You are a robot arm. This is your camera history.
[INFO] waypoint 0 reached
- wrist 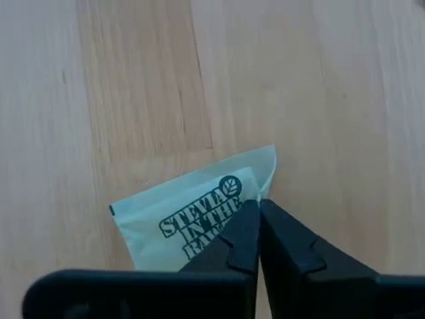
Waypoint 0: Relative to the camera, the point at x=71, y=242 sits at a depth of 11.4 cm.
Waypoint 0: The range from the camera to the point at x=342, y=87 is 11.1 cm.
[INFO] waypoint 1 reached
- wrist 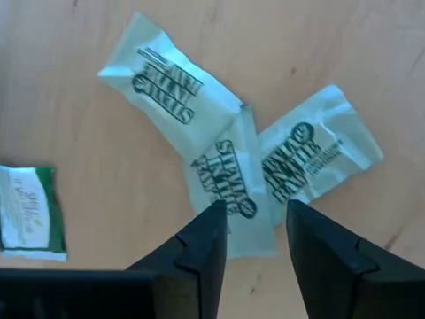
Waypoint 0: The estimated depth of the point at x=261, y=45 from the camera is 11.3 cm.
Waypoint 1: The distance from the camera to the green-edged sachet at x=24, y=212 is 15.6 cm.
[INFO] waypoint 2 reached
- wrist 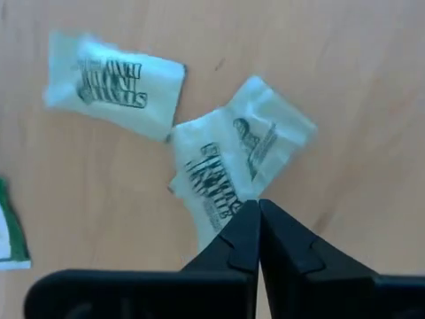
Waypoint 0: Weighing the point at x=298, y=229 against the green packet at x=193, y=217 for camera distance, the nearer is the point at x=298, y=229.
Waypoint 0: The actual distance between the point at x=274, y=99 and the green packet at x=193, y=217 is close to 5.6 cm.
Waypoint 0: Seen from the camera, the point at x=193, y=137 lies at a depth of 11.3 cm.
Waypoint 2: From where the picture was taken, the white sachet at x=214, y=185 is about 12.7 cm away.
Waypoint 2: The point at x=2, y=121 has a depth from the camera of 14.5 cm.
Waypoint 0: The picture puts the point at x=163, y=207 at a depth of 11.2 cm.
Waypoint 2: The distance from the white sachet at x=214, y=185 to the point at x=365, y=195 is 6.4 cm.
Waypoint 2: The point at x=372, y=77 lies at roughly 10.9 cm from the camera.
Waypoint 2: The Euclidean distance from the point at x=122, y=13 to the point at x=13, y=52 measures 5.8 cm.
